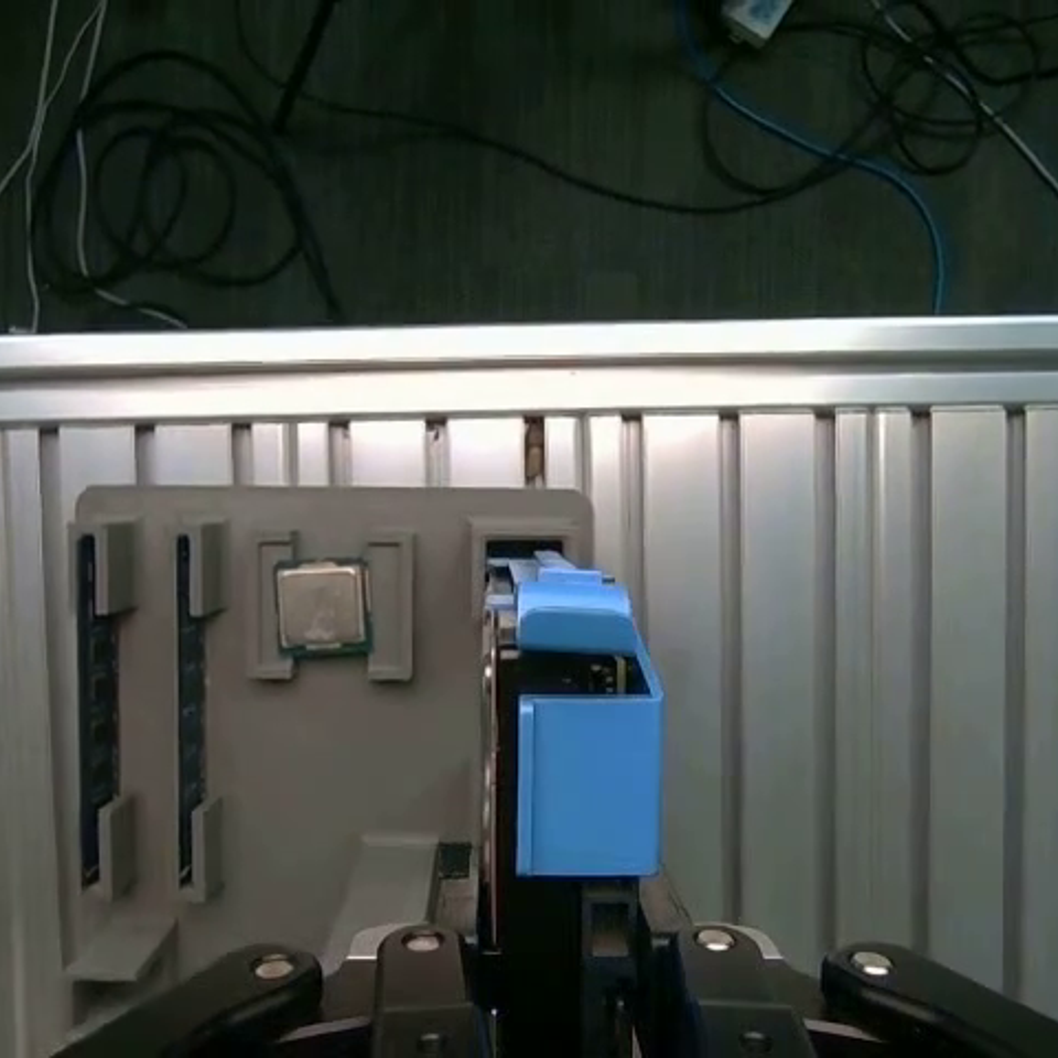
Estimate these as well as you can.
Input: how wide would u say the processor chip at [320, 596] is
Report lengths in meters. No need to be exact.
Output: 0.03 m
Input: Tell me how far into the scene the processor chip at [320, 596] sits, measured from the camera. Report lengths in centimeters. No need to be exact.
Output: 34 cm
